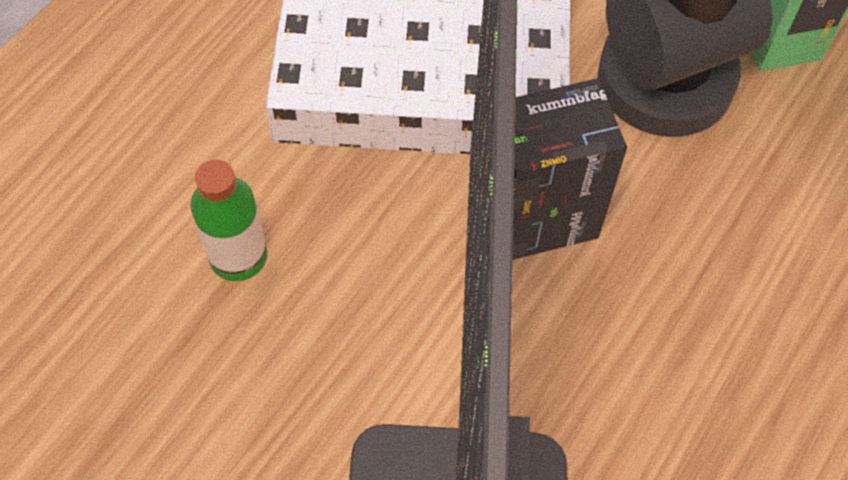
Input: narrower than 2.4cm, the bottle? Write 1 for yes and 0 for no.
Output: 0
